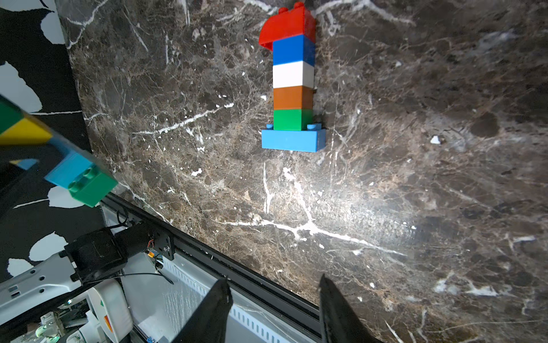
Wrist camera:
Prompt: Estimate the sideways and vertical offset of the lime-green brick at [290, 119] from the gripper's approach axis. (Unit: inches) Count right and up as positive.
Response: (0.7, 1.9)

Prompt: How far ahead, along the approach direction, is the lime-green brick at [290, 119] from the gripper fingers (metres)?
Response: 0.134

